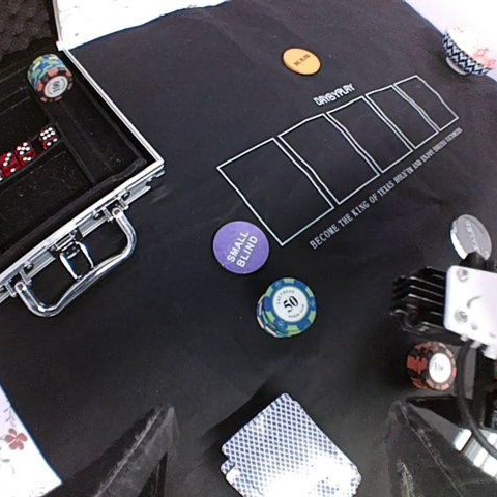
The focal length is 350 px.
**Question:** Are the gripper fingertips closer than 40 cm to the purple disc at 240,247?
**Answer:** Yes.

**Question:** The case handle at 40,310 within 8.9 cm of the fingers' ends?
**Answer:** No.

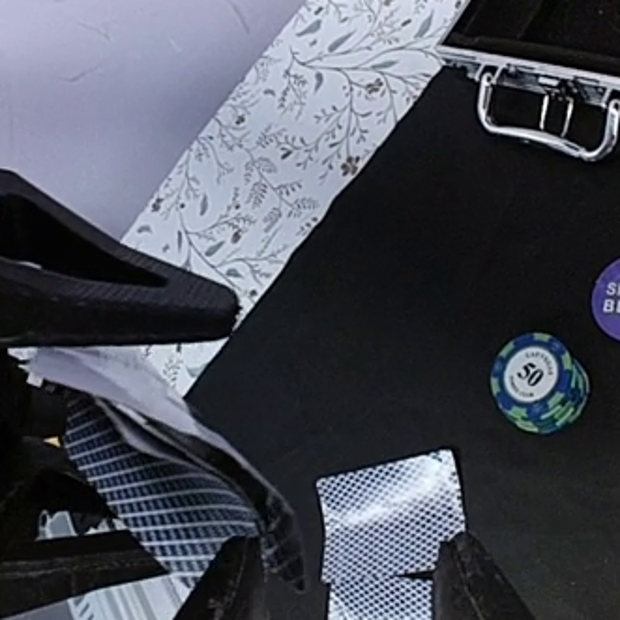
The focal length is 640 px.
**Question:** Are the gripper fingertips closer than 20 cm to the metal case at 564,87?
**Answer:** No.

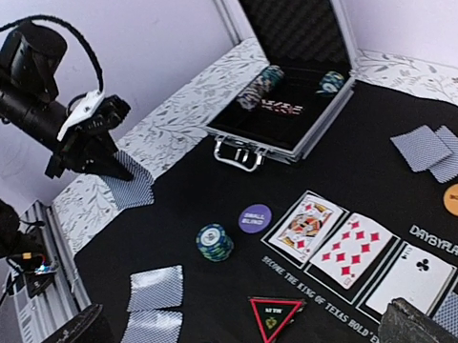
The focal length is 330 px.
**Question:** Are the gripper fingertips closer than 10 cm to the playing card at 360,240?
**Answer:** No.

